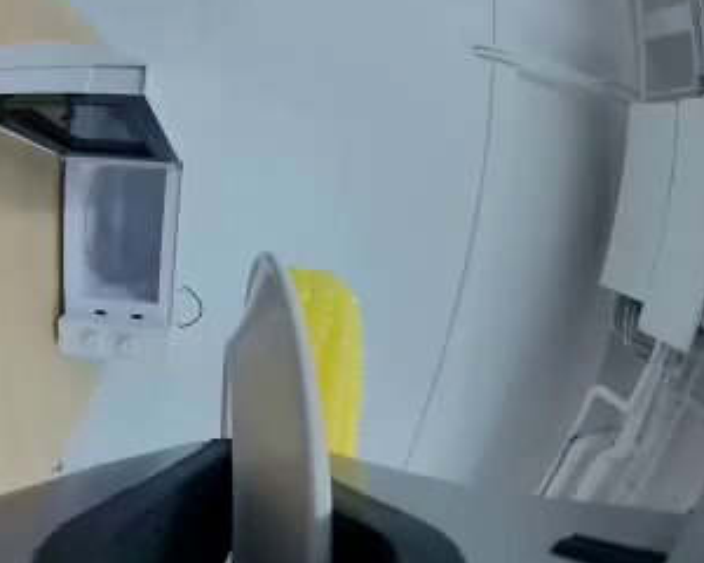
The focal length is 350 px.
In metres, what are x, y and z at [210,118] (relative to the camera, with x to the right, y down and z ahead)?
(-0.425, -0.528, 0.996)

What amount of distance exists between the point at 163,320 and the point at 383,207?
900 millimetres

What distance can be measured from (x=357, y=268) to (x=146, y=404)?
0.955 meters

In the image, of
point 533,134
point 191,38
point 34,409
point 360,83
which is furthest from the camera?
point 533,134

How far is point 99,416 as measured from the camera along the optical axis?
1.092 metres

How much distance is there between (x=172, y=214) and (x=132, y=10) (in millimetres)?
862

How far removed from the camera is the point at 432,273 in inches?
56.86

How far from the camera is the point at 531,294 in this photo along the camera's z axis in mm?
1681

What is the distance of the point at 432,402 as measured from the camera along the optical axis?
5.367 ft

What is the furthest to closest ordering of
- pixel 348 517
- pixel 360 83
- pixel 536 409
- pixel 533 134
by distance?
pixel 536 409, pixel 533 134, pixel 360 83, pixel 348 517

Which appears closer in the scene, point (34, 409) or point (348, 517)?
point (348, 517)

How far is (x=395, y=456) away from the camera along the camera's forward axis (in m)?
1.663

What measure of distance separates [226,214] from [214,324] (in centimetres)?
39.7

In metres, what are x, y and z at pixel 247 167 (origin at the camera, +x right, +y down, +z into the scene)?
(-0.324, -0.374, 1.083)

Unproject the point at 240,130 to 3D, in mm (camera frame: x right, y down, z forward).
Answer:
(-336, -493, 1043)

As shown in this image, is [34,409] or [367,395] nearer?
[34,409]

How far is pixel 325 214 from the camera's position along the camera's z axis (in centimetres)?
122.1

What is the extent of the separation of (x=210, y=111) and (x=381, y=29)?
67.5cm

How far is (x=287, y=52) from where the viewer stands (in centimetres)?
103.2

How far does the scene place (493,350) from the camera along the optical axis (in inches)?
66.30

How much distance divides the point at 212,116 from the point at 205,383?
96.2cm

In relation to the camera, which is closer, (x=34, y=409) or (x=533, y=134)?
(x=34, y=409)

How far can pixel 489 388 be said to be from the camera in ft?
5.730
